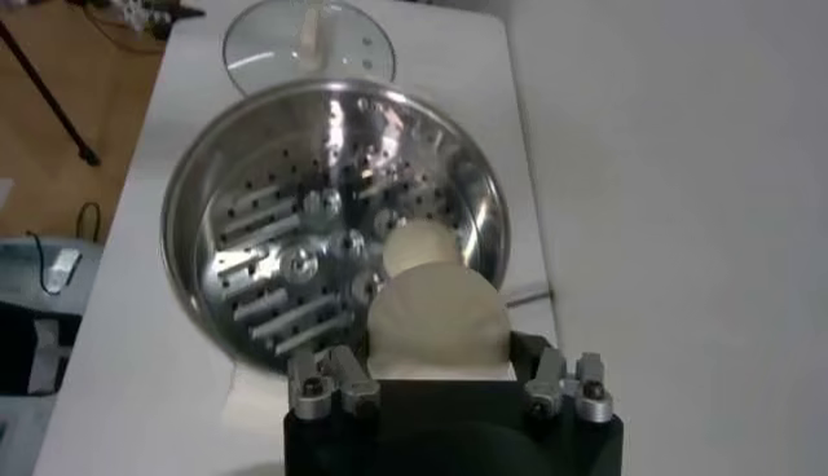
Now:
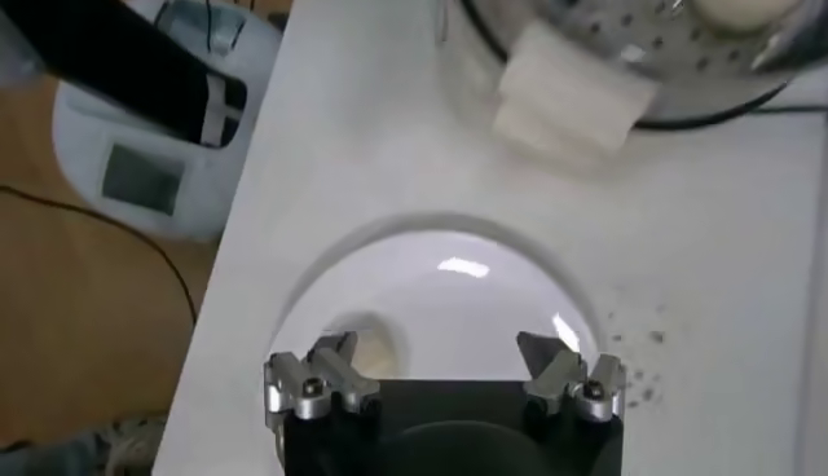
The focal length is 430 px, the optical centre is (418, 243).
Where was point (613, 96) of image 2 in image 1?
hidden
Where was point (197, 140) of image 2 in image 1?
[24, 391]
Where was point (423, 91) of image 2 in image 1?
[221, 354]
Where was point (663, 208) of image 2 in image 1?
hidden
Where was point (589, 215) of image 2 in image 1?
hidden
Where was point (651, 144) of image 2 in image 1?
hidden
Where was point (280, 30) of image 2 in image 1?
hidden
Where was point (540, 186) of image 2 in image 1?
hidden
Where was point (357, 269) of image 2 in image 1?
out of view
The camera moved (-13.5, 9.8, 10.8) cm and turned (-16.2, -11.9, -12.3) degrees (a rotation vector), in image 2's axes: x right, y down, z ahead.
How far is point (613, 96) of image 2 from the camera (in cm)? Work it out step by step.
Match in image 1: hidden, so can't triangulate
Depth ≈ 24.0 cm
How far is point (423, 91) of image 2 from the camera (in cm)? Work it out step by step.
Match in image 1: (221, 354)
Lens distortion: small
With the camera's turn undone = (221, 354) rotated by (16.2, 11.9, 12.3) degrees = (319, 196)
Disparity in y = 196 − 91 = 105 px
Pixels from centre = 196 − 243 = -47 px
Depth = (focal length × move down − pixels from centre × move ahead) / disparity = (430 × 9.8 − (-47) × 10.8) / 105 = (4214 − (-507.6)) / 105 = 4721.6 / 105 = 45.0 cm
